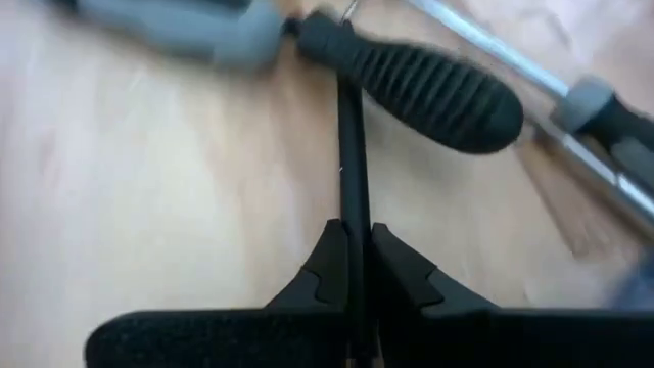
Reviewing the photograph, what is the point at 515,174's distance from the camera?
118 millimetres

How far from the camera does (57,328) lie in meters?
0.082

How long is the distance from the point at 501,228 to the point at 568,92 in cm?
6.3

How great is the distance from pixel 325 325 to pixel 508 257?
0.089 meters

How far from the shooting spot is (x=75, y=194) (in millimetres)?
94

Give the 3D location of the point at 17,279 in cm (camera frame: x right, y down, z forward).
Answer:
(-8.1, 2.4, 8.4)

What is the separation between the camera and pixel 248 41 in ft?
0.372

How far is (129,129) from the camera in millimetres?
103

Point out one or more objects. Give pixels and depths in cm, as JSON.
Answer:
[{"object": "thin dark key", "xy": [354, 153], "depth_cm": 10.8}, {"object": "black ribbed screwdriver handle", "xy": [429, 94], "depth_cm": 9.8}, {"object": "grey handle", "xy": [180, 29], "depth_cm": 11.1}]

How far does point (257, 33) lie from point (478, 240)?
10.1cm

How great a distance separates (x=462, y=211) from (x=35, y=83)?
0.474 ft

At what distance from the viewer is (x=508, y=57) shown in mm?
133

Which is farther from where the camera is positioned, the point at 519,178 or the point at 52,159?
the point at 519,178

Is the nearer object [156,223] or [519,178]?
[156,223]

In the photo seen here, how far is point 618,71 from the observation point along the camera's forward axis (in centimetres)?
13.6

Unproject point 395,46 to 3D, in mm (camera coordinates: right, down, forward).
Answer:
(21, -45, 105)

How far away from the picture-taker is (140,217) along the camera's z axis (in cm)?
9.3
